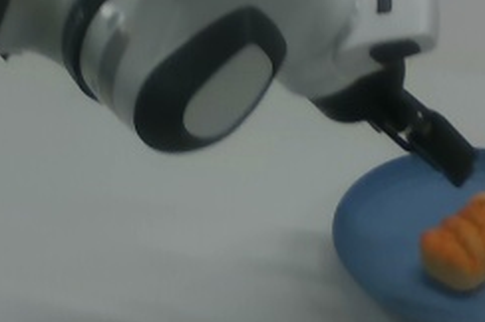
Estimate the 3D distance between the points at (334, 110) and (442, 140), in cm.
8.1
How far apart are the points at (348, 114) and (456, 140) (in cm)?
8.1
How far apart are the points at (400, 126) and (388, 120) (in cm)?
1.0
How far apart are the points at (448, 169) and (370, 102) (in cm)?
8.2
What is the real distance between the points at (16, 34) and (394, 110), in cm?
28.2
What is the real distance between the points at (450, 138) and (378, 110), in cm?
5.6
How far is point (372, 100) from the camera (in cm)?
86.4
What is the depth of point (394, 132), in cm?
90.7
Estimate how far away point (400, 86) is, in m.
0.874
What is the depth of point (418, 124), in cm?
87.2
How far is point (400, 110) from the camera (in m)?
0.883
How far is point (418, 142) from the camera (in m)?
0.866
